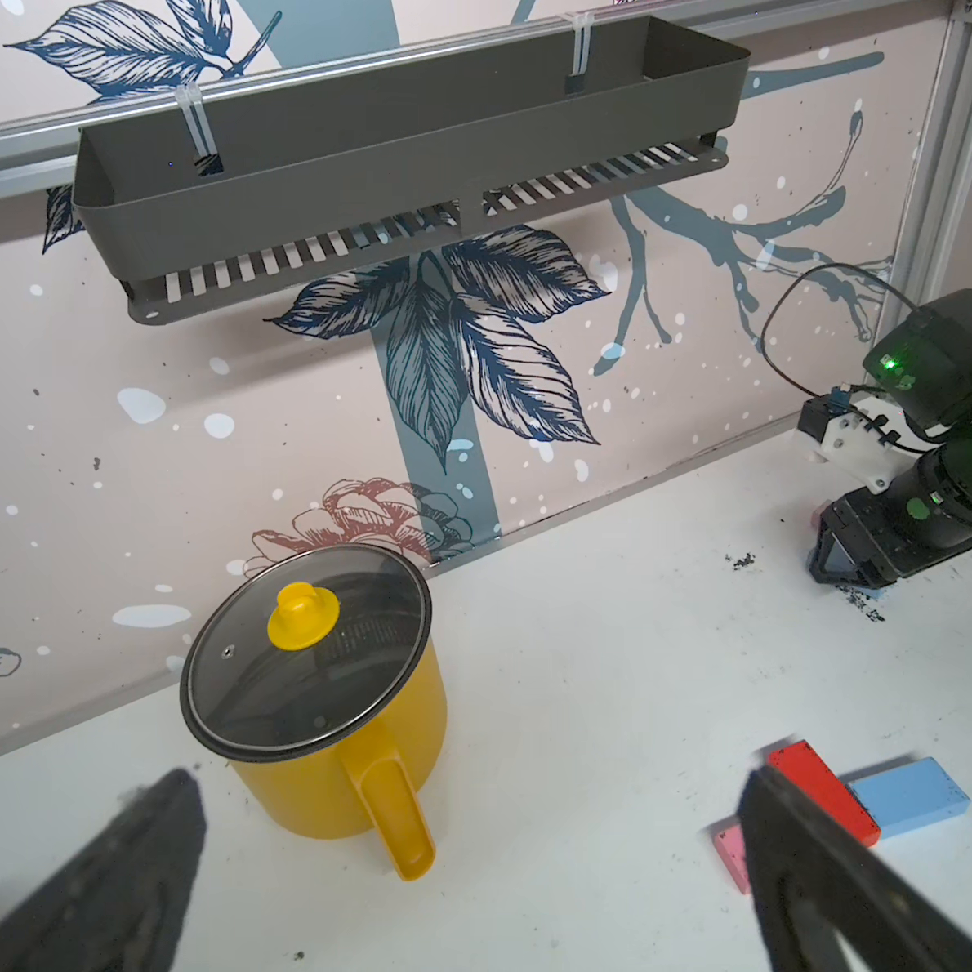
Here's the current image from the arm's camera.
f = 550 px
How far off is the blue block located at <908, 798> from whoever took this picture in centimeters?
34.0cm.
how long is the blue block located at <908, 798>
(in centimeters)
It's 5.9cm long.
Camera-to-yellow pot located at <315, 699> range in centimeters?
Around 33.3cm.
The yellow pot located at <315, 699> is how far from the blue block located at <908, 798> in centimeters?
I'd say 37.0cm.
